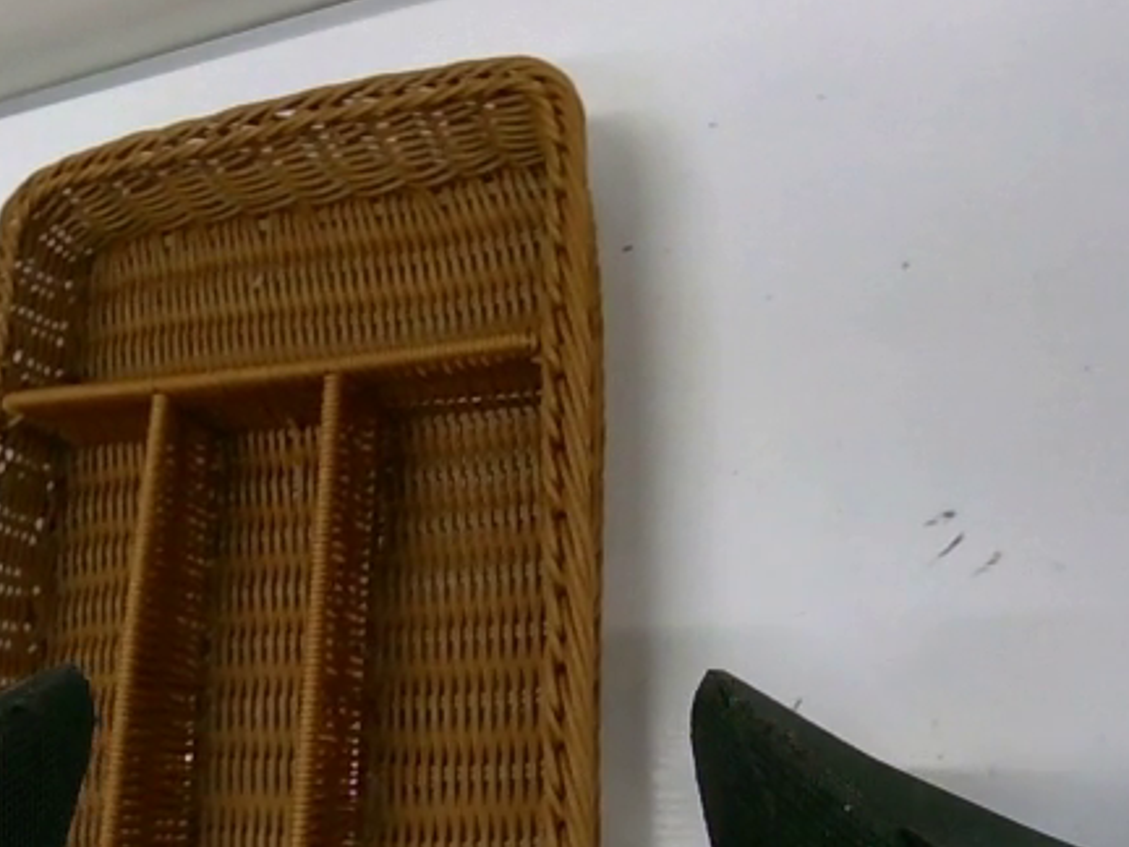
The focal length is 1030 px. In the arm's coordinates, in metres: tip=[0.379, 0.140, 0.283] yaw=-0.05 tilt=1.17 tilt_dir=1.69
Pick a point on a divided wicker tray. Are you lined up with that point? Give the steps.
Divided wicker tray: at (280, 479)
Going straight down, the gripper lands at: (683, 782)
Error right in the image ≈ -0.172 m
Error up in the image ≈ 0.139 m
Image right, in the arm's axes = (cos(yaw), sin(yaw)) = (cos(-0.05), sin(-0.05)) = (0.999, -0.050)
Image up, in the arm's axes = (-sin(yaw), cos(yaw)) = (0.050, 0.999)
Move = error right × image right + error up × image up = -0.172 × (0.999, -0.050) + 0.139 × (0.050, 0.999) = (-0.165, 0.147) m
Goal = tip + move = (0.379, 0.140) + (-0.165, 0.147) = (0.214, 0.287) m
Length of the move = √((-0.165)² + 0.147²) = 0.221 m
Lined up (within 0.02 m)? 0.221 ≥ 0.02, so no
